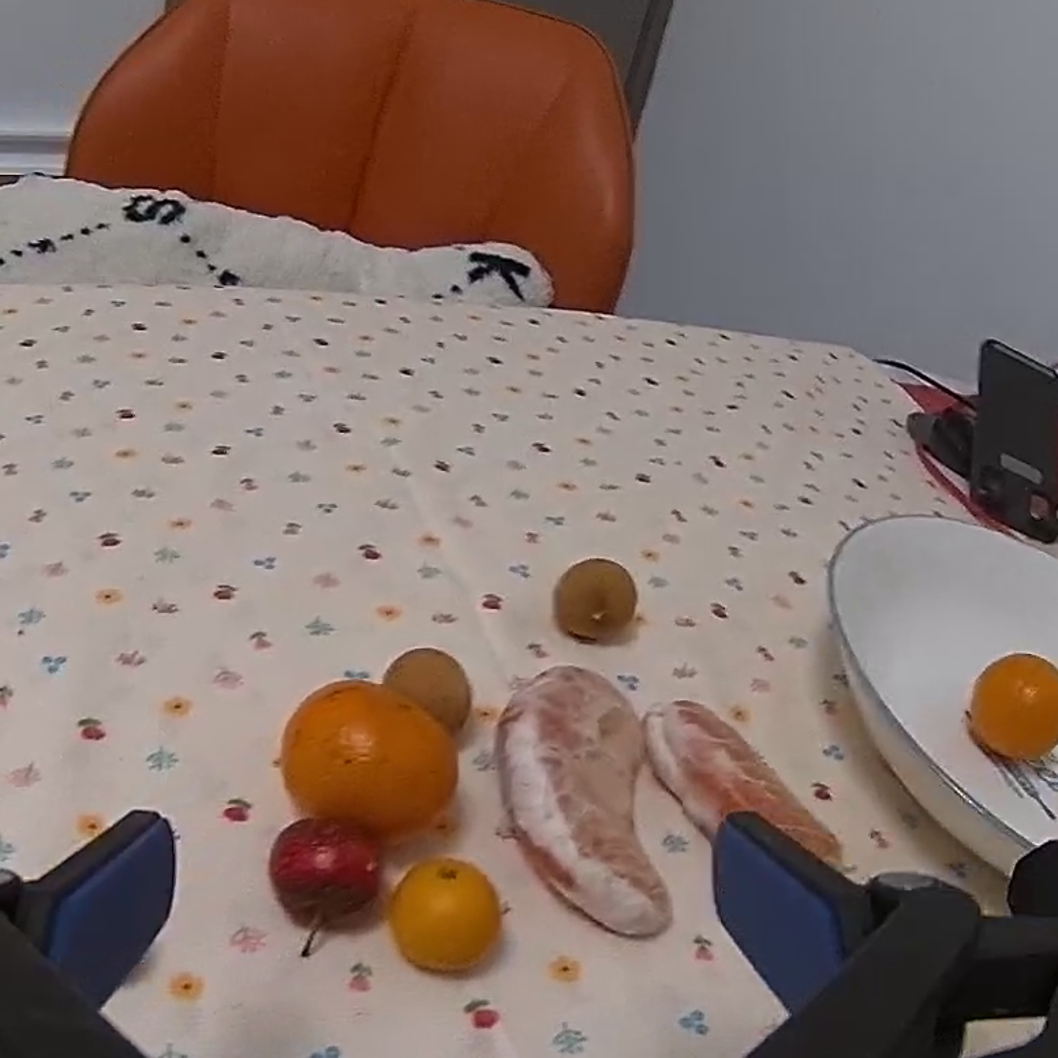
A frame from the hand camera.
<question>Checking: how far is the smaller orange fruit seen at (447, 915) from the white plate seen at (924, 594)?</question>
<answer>25.9 centimetres</answer>
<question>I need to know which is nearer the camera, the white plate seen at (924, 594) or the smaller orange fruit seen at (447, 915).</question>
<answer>The smaller orange fruit</answer>
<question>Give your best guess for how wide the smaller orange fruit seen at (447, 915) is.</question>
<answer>2.5 centimetres</answer>
